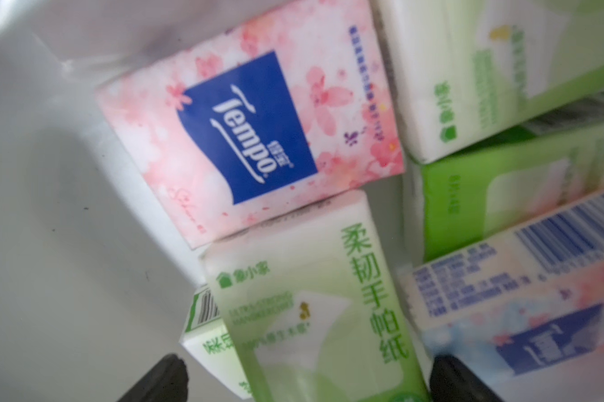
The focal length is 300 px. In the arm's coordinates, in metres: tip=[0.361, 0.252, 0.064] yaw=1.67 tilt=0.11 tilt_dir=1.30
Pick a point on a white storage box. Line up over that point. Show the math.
White storage box: at (41, 294)
Where the gripper would land: (309, 366)
Offset right in the image ≈ -0.094 m
Offset up in the image ≈ 0.008 m
Image right, in the arm's axes = (cos(yaw), sin(yaw)) = (cos(1.67), sin(1.67)) = (-0.099, 0.995)
Image up, in the arm's axes = (-sin(yaw), cos(yaw)) = (-0.995, -0.099)
Move = offset right × image right + offset up × image up = -0.094 × (-0.099, 0.995) + 0.008 × (-0.995, -0.099) = (0.001, -0.094) m
Target = tip + move = (0.361, 0.252) + (0.001, -0.094) = (0.362, 0.158) m
Length of the move = √(0.001² + (-0.094)²) = 0.094 m
Lined up before the move (within 0.02 m)? 0.094 ≥ 0.02, so no
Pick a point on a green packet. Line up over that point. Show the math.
Green packet: at (298, 275)
Where the gripper would land: (309, 366)
Offset right in the image ≈ -0.002 m
Offset up in the image ≈ 0.029 m
Image right, in the arm's axes = (cos(yaw), sin(yaw)) = (cos(1.67), sin(1.67)) = (-0.099, 0.995)
Image up, in the arm's axes = (-sin(yaw), cos(yaw)) = (-0.995, -0.099)
Move = offset right × image right + offset up × image up = -0.002 × (-0.099, 0.995) + 0.029 × (-0.995, -0.099) = (-0.029, -0.005) m
Target = tip + move = (0.361, 0.252) + (-0.029, -0.005) = (0.332, 0.247) m
Length of the move = √((-0.029)² + (-0.005)²) = 0.029 m
Lined up before the move (within 0.02 m)? 0.029 ≥ 0.02, so no
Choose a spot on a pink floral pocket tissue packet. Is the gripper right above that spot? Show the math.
Pink floral pocket tissue packet: at (253, 126)
Where the gripper would land: (309, 366)
Offset right in the image ≈ -0.014 m
Offset up in the image ≈ 0.066 m
Image right, in the arm's axes = (cos(yaw), sin(yaw)) = (cos(1.67), sin(1.67)) = (-0.099, 0.995)
Image up, in the arm's axes = (-sin(yaw), cos(yaw)) = (-0.995, -0.099)
Move = offset right × image right + offset up × image up = -0.014 × (-0.099, 0.995) + 0.066 × (-0.995, -0.099) = (-0.064, -0.020) m
Target = tip + move = (0.361, 0.252) + (-0.064, -0.020) = (0.297, 0.232) m
Length of the move = √((-0.064)² + (-0.020)²) = 0.067 m
Lined up (within 0.02 m)? 0.067 ≥ 0.02, so no
